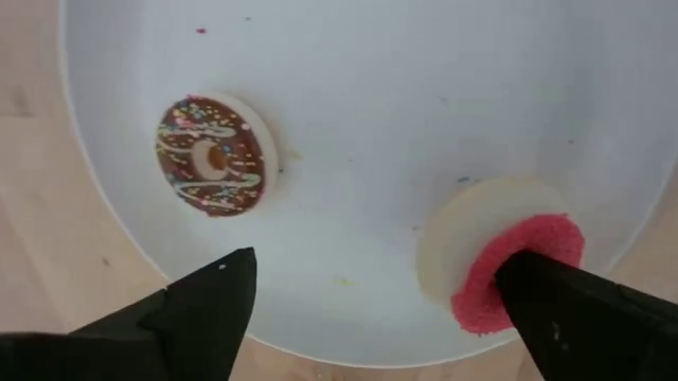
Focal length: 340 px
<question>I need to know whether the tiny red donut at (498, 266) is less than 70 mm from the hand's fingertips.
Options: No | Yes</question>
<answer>Yes</answer>
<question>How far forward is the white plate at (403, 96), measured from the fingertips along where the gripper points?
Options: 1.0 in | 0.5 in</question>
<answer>1.0 in</answer>
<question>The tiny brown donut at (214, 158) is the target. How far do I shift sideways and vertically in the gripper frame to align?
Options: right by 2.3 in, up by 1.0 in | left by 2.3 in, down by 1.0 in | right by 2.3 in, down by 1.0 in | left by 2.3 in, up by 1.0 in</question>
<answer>left by 2.3 in, up by 1.0 in</answer>
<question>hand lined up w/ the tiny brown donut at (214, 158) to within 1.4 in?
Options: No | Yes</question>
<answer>No</answer>
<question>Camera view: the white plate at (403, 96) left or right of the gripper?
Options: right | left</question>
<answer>right</answer>
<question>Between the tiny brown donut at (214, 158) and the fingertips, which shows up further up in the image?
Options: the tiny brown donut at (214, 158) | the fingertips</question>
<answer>the tiny brown donut at (214, 158)</answer>
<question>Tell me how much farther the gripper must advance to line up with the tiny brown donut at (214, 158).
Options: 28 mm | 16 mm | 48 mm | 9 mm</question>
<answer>28 mm</answer>
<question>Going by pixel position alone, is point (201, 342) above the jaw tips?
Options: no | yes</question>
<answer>no</answer>
